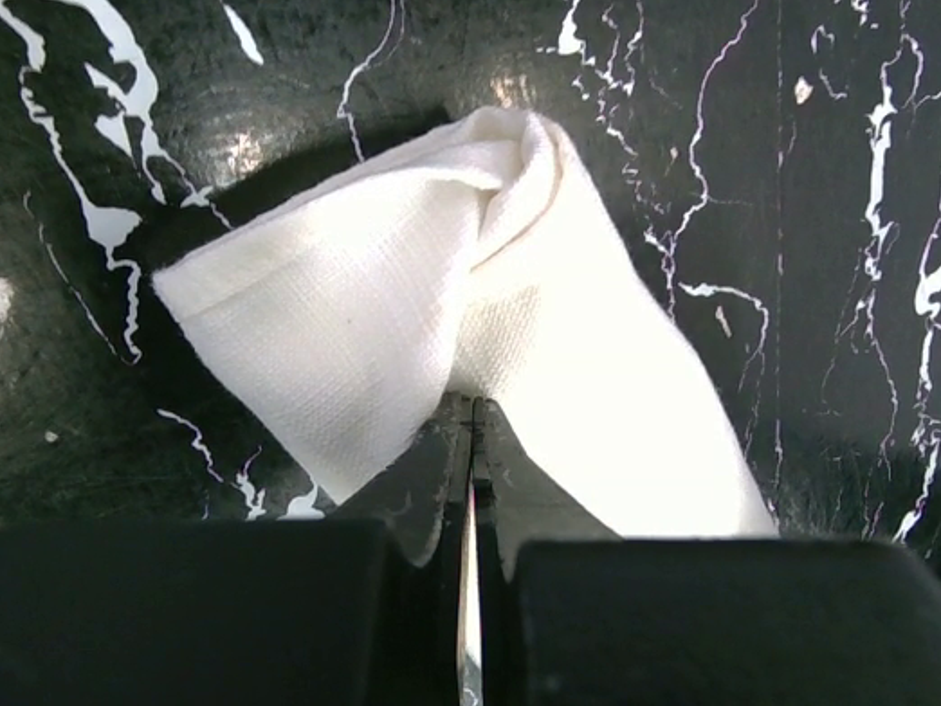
### Find: distance between gripper tips and the cloth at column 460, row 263.
(1) 7 centimeters
(2) 3 centimeters
2

